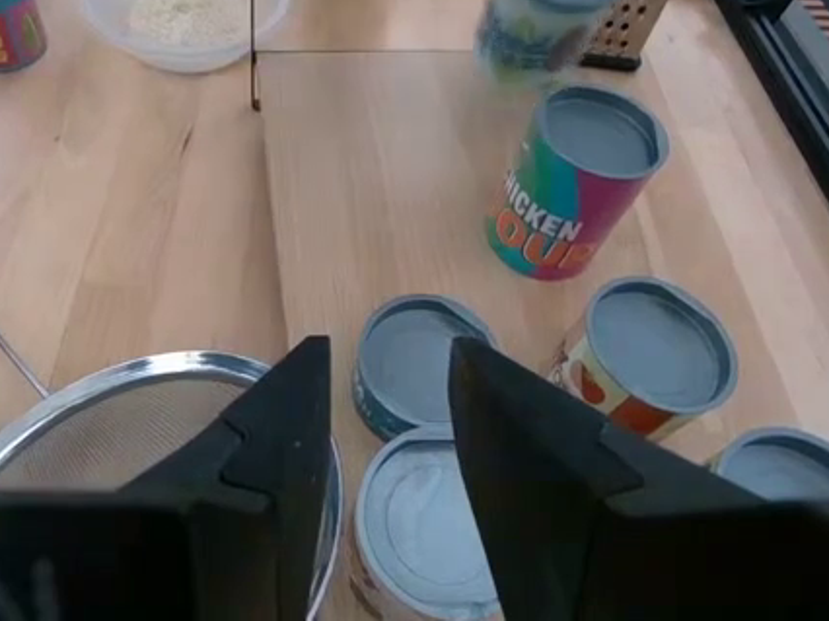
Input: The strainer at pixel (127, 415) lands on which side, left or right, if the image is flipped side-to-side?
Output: right
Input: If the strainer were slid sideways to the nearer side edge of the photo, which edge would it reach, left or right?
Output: left
